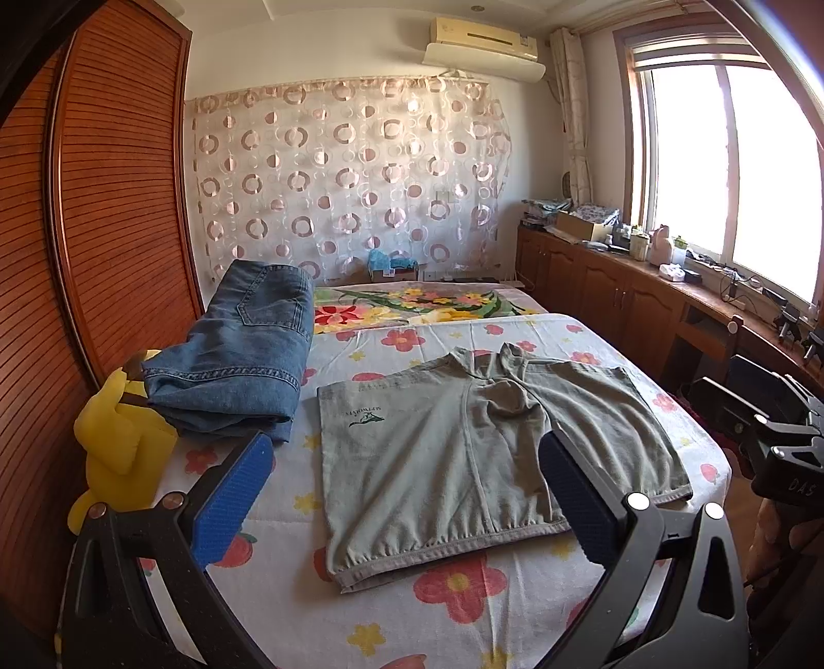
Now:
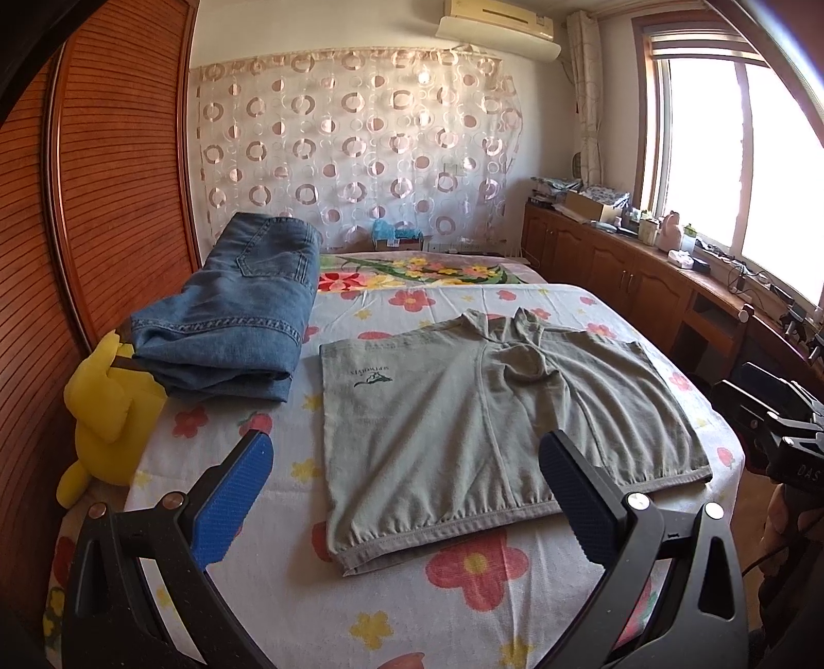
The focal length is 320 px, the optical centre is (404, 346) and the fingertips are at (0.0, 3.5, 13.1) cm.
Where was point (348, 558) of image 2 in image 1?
[344, 577]
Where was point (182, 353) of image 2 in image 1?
[192, 401]
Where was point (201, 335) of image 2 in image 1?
[208, 383]
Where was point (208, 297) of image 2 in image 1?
[212, 346]
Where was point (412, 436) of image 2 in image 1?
[402, 470]
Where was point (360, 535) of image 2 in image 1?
[355, 558]
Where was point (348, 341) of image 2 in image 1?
[343, 383]
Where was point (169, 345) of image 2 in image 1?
[181, 393]
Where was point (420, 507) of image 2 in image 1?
[408, 533]
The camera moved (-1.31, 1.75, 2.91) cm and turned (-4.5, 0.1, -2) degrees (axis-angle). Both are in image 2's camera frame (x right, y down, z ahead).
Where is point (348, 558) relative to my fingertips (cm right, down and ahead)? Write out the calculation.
Same point in image 1: (344, 577)
Lens distortion: too large to triangulate
Depth ≈ 15.5 cm
Right of the camera ≈ -3.3 cm
Down from the camera ≈ 12.4 cm
Offset = (right, down, depth) - fingertips = (-3.3, 12.4, 15.5) - (0.0, 3.5, 13.1) = (-3.3, 8.9, 2.4) cm
If I closed now, would that point be between the fingertips? no
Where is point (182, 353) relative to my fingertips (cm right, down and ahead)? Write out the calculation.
Same point in image 1: (192, 401)
Lens distortion: too large to triangulate
Depth ≈ 21.0 cm
Right of the camera ≈ -17.7 cm
Down from the camera ≈ 0.6 cm
Offset = (right, down, depth) - fingertips = (-17.7, 0.6, 21.0) - (0.0, 3.5, 13.1) = (-17.7, -2.9, 7.9) cm
If I closed now, would that point be between the fingertips? no
